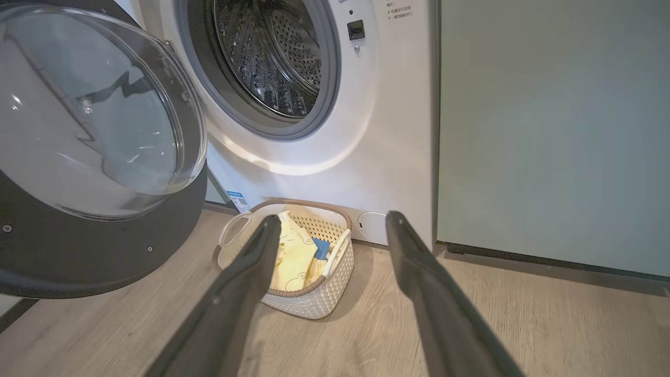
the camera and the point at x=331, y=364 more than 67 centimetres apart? nope
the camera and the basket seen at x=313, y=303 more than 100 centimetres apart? nope
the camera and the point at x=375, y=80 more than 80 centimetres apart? nope
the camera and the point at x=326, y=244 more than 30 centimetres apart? yep
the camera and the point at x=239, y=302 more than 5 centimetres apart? yep
